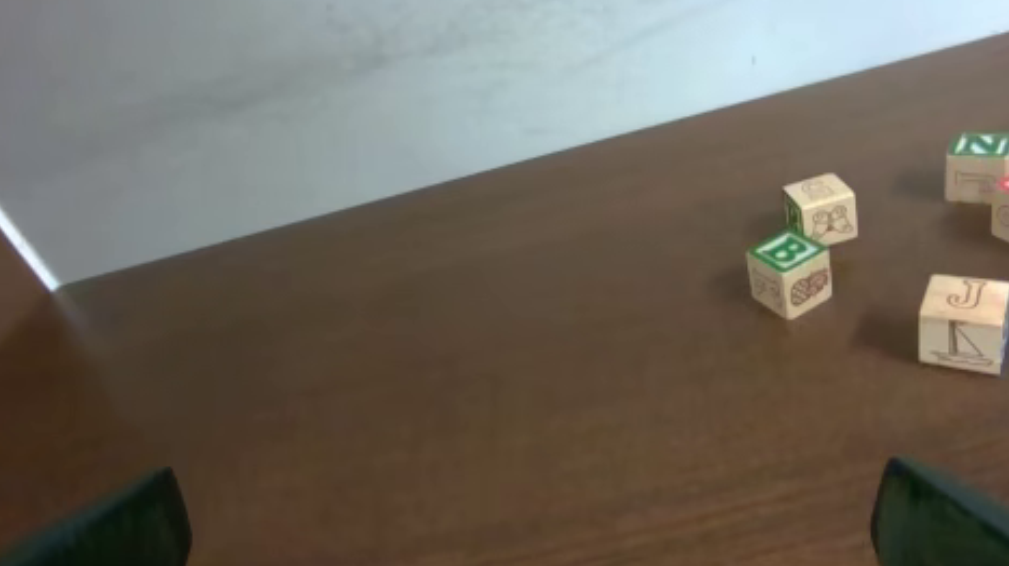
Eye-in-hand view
- narrower than 1.9 centimetres, the pale outlined cube near (x=789, y=260)? Reply YES or NO.
- NO
- between the pale block near (x=969, y=303) and the pale outlined cube near (x=789, y=260) which is further from camera
Reply in plain English.
- Looks like the pale outlined cube.
